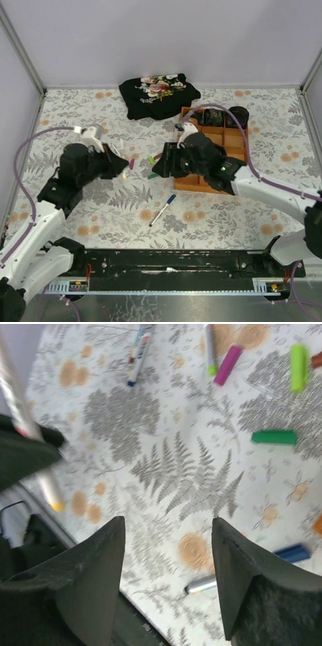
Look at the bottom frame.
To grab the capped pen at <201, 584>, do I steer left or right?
right
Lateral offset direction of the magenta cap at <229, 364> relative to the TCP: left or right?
right
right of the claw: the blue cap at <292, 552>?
Yes.
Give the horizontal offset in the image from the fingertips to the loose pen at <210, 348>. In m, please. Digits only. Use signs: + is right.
0.044
